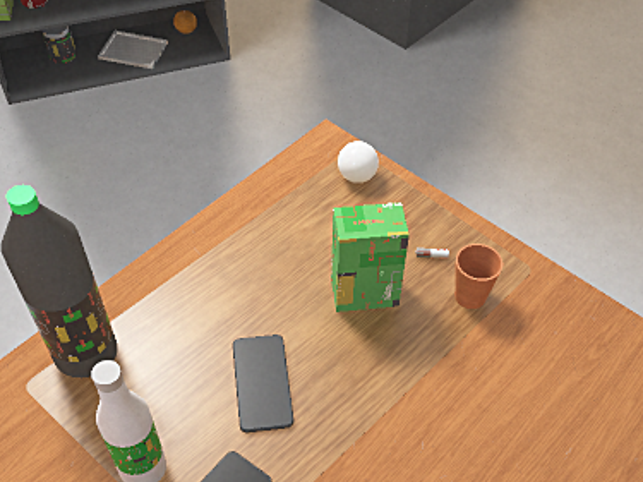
<question>Work out how far the bottle at [57, 285] is from the camera's viewpoint. In inches, please.</question>
<answer>39.2 in</answer>
<question>Work out how far the phone at [263, 383] is from the camera's viewpoint. In inches, please.</question>
<answer>44.6 in</answer>
<question>Work out how far the point at [276, 381] is from the camera's viewpoint. In inches, please.</question>
<answer>44.6 in</answer>
<question>Work out how far the point at [148, 383] is from the camera's viewpoint. In inches, please.</question>
<answer>44.9 in</answer>
<question>Work out how far the point at [487, 289] is from the camera's viewpoint. In inches, please.</question>
<answer>46.7 in</answer>
